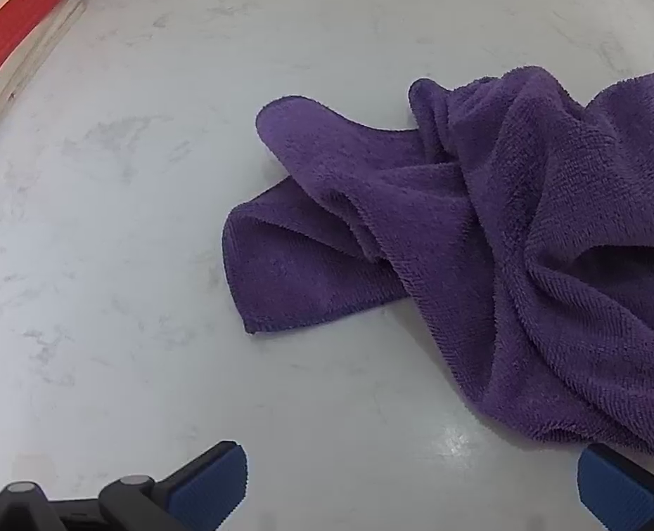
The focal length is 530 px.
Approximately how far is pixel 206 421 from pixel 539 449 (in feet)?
0.478

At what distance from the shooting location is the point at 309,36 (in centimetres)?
36.4

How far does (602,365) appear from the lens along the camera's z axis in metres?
0.182

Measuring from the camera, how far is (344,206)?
0.219 metres

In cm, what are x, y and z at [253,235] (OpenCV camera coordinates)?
(-3.7, -1.5, 26.2)

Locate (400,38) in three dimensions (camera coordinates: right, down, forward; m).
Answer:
(0.047, -0.164, 0.347)

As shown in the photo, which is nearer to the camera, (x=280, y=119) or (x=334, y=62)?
(x=280, y=119)

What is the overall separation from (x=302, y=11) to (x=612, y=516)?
0.399 metres

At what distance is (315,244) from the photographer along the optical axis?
25.4cm

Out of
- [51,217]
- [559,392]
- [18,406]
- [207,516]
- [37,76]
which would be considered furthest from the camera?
[37,76]

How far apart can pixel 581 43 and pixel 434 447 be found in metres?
0.304

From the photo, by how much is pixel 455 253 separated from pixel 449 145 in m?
0.073

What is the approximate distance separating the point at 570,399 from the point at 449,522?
0.069m

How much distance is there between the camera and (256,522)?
0.647 feet

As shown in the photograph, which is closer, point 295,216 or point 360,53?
point 295,216

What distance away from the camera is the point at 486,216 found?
20.9 cm

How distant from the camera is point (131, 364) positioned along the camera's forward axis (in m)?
0.246

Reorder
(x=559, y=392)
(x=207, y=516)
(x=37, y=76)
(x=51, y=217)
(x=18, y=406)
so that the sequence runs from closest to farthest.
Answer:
(x=207, y=516) < (x=559, y=392) < (x=18, y=406) < (x=51, y=217) < (x=37, y=76)

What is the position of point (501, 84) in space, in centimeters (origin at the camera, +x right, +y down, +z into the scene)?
(8.4, -9.3, 24.1)

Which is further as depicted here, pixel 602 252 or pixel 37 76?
pixel 37 76

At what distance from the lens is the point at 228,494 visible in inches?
4.92

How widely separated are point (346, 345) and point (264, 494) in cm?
7.5

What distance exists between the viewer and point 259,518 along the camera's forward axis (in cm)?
19.8
